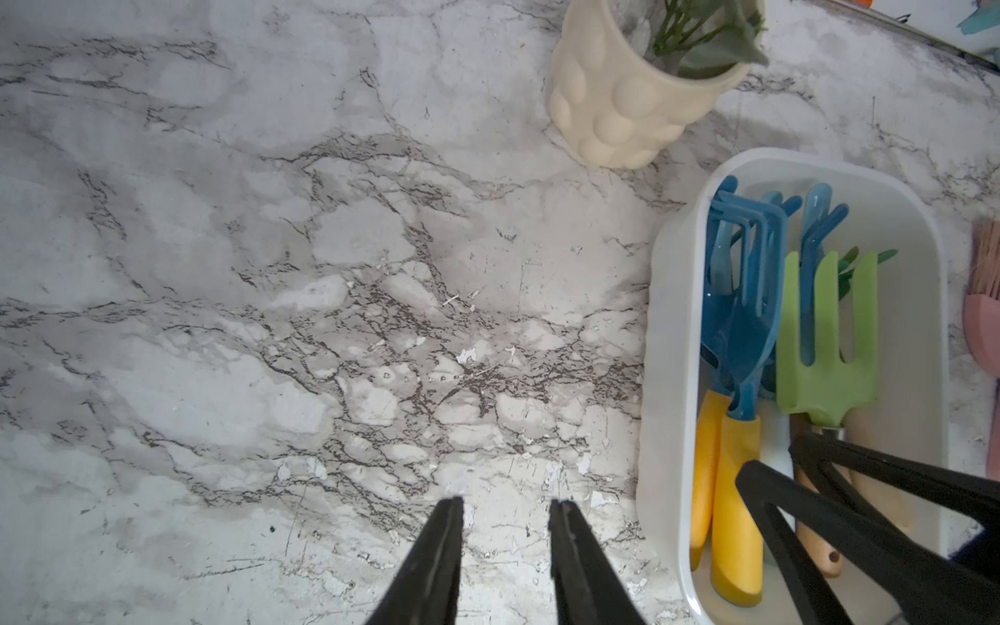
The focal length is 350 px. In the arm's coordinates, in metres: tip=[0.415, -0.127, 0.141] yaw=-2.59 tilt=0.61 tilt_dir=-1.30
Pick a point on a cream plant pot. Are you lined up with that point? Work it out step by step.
Cream plant pot: pixel (623, 109)
Spot straight below the gripper: (467, 429)
Gap right in the picture ~ 0.075 m
Gap up in the picture ~ 0.162 m
Picture right, in the arm's axes = (cos(yaw), sin(yaw)) = (cos(-2.59), sin(-2.59)) = (-0.852, -0.524)
Picture up, in the arm's axes = (-sin(yaw), cos(yaw)) = (0.524, -0.852)
Move = gap right * picture right + gap up * picture up = 0.075 * (-0.852, -0.524) + 0.162 * (0.524, -0.852) = (0.021, -0.177) m
Goal = tip + move = (0.415, -0.127) + (0.021, -0.177) = (0.436, -0.304) m
Length of the move = sqrt(0.021**2 + (-0.177)**2) = 0.178 m
Lined up (within 0.02 m)? 0.178 >= 0.02, so no
